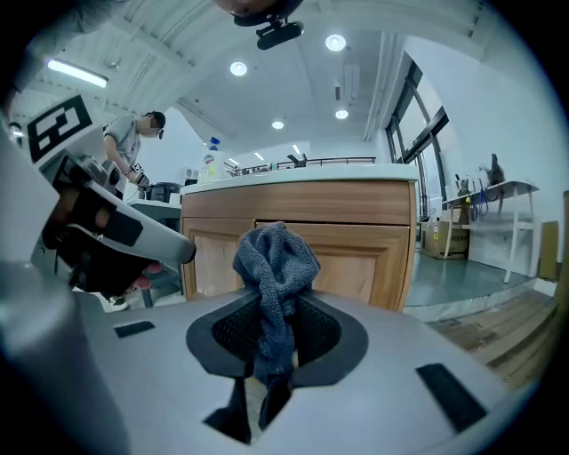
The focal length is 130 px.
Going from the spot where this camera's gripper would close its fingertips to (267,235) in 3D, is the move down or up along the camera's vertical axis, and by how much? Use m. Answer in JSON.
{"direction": "up", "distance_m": 0.043}

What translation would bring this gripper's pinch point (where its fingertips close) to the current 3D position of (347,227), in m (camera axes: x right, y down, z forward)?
(0.111, -0.047, 0.099)

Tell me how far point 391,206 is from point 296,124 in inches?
271.18

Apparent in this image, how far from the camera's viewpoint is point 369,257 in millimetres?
195

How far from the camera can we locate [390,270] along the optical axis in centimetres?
17.7

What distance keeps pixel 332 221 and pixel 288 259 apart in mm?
143

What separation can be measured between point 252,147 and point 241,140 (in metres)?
0.681

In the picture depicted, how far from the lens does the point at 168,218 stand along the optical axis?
834 mm

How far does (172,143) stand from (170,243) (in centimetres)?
465.1

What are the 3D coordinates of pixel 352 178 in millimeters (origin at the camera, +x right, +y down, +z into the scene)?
(114, -75, 200)

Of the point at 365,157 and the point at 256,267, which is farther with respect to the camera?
the point at 365,157

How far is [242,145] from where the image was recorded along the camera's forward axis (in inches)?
255.40

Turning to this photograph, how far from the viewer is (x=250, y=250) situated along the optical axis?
106mm

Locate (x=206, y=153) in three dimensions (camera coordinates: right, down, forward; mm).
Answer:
(-272, -252, 408)

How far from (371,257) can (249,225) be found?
233mm

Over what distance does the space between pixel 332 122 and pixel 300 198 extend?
6887mm

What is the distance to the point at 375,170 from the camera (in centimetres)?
18.3

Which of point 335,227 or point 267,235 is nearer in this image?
point 267,235

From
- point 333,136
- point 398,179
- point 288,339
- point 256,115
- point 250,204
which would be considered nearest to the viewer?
point 288,339

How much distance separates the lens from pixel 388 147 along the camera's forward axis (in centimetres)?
413.1

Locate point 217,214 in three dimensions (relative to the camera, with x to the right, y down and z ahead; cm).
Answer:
(-16.0, -2.3, 30.6)

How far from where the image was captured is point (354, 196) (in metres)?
0.203

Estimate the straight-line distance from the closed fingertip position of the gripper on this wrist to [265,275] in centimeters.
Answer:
2.4

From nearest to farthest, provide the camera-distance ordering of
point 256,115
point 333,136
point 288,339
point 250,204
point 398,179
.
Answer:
point 288,339 < point 398,179 < point 250,204 < point 256,115 < point 333,136

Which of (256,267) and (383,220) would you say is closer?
(256,267)

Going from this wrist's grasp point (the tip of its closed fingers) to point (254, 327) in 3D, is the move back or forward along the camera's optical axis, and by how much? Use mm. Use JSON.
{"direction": "back", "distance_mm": 28}

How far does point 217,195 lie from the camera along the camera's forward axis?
1.008 ft
